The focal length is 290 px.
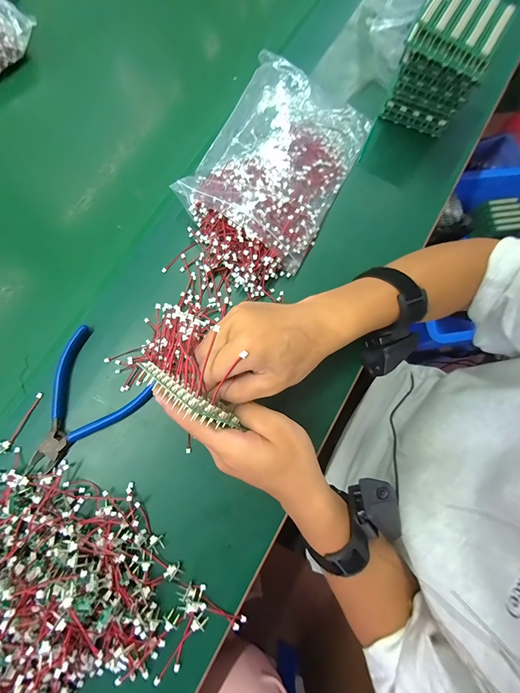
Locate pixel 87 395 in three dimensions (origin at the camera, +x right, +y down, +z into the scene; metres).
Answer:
(-0.183, 0.052, 0.308)

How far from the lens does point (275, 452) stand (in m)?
0.224

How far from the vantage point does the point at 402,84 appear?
35.9 centimetres

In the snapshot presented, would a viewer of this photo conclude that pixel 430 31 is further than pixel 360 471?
No

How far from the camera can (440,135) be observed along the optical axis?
394mm

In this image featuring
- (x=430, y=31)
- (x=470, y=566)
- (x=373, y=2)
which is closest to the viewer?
(x=470, y=566)

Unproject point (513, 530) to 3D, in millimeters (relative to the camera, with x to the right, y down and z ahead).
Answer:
(203, 148, 232)

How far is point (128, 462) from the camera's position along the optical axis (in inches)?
11.77

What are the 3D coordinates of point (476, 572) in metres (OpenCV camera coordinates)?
(0.179, 0.187, 0.240)

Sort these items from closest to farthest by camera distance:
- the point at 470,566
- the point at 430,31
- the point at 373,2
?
the point at 470,566 < the point at 430,31 < the point at 373,2

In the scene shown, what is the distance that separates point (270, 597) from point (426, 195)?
3.702 ft

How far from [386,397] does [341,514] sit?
0.268 metres

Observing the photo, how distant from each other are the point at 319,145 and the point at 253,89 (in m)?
0.105

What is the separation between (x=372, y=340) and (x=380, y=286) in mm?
60

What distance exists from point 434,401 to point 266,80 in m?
0.474

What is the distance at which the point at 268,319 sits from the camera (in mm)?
219

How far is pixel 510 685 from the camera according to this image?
18.2 centimetres

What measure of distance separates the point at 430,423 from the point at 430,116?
0.396 metres

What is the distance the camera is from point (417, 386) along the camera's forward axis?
50.8 centimetres

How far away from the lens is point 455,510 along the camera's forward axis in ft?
0.934

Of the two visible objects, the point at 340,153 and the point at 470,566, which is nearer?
the point at 470,566

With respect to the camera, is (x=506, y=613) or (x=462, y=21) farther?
(x=462, y=21)

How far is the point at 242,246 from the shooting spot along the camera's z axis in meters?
0.323
